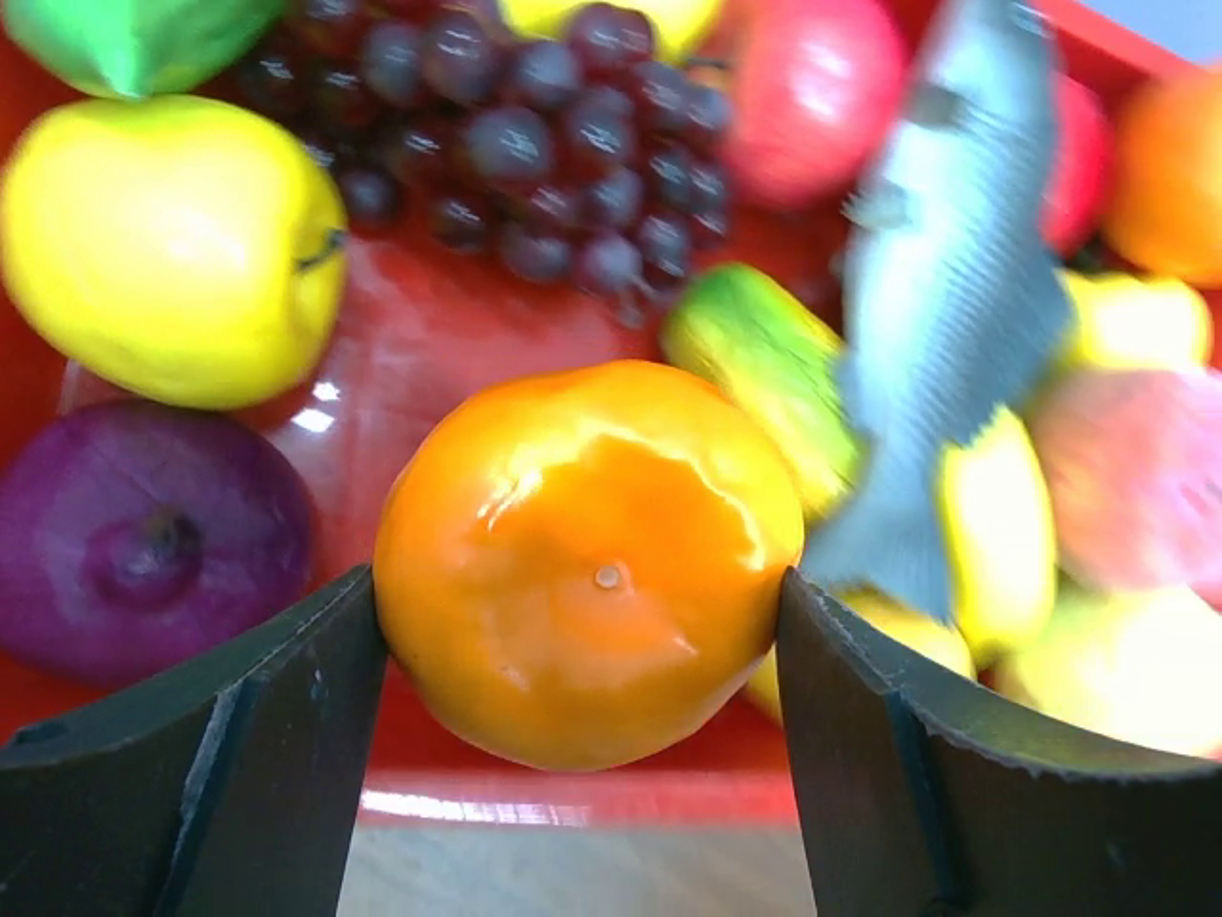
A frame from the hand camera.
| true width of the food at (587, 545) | 7.6 centimetres. |
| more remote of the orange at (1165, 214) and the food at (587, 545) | The orange. |
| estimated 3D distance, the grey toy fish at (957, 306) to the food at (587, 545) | 17.1 centimetres. |
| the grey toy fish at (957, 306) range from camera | 23.6 centimetres. |
